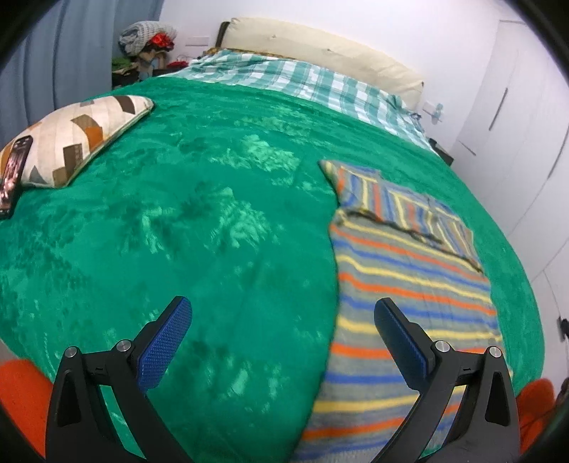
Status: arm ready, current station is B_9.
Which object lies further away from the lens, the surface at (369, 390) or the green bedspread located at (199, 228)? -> The green bedspread located at (199, 228).
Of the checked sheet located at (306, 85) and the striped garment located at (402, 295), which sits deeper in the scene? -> The checked sheet.
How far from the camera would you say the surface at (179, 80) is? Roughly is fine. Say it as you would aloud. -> Seven hundred thirty-one millimetres.
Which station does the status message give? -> Station B_9
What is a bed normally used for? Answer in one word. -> Sleeping
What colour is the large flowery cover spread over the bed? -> The cover is green.
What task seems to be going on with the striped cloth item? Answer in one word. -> Folding
